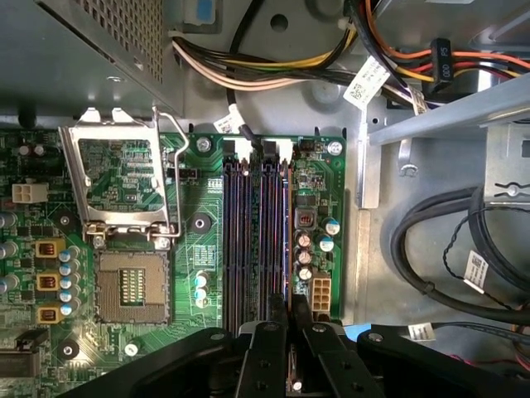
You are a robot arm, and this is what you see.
Prompt: Leave the leftmost of the two items and take the other. Which one gets taken, the open CPU socket at 132,283 or the metal bracket at 364,173?
Response: The metal bracket

Prompt: From the viewpoint of someone standing in front of the camera but facing away from the lens, on which side, right or left, does the open CPU socket at 132,283 sit relative to the ram at 289,274?
Response: Left

Prompt: If the hand sits mid-frame, which side of it, left or right, has less room to spare because of the metal bracket at 364,173?
Response: Right

